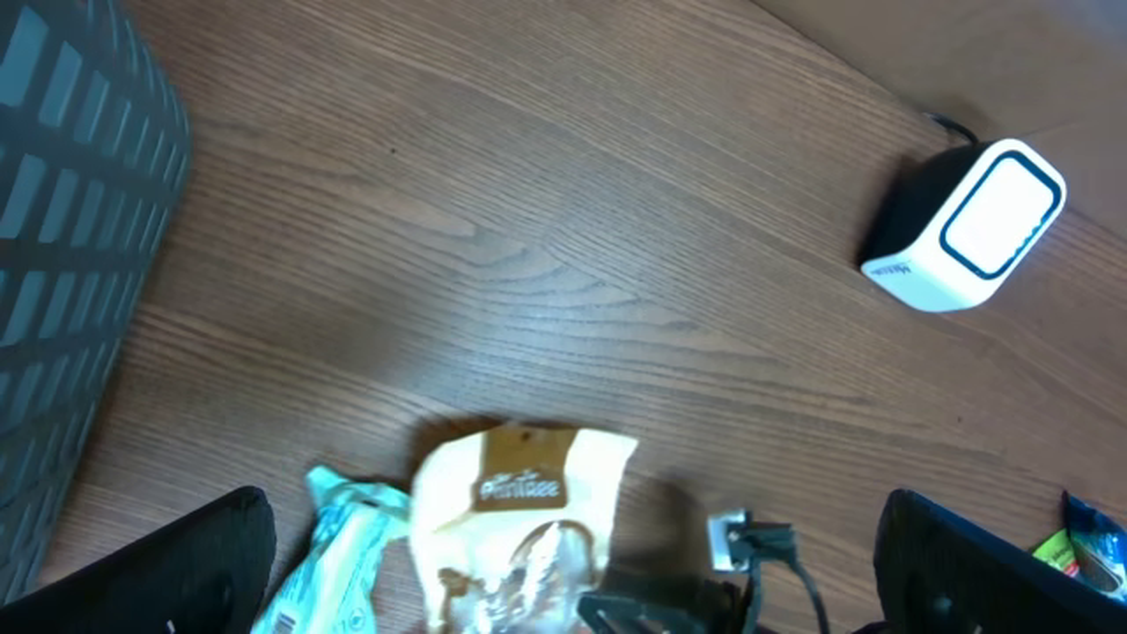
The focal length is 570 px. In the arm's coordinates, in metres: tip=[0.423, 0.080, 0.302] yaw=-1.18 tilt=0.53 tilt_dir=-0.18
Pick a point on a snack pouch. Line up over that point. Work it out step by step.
Snack pouch: at (520, 493)
Going straight down, the gripper lands at: (428, 359)
Gap right in the image ≈ 0.060 m
Gap up in the image ≈ -0.091 m
Image right, in the arm's axes = (cos(yaw), sin(yaw)) = (cos(-1.18), sin(-1.18)) = (0.381, -0.925)
Image up, in the arm's axes = (-sin(yaw), cos(yaw)) = (0.925, 0.381)
Move = gap right × image right + gap up × image up = 0.060 × (0.381, -0.925) + (-0.091) × (0.925, 0.381) = (-0.061, -0.090) m
Target = tip + move = (0.423, 0.080) + (-0.061, -0.090) = (0.362, -0.010) m
Distance to move = √((-0.061)² + (-0.090)²) = 0.109 m
Already lined up (within 0.02 m)? 0.109 ≥ 0.02, so no
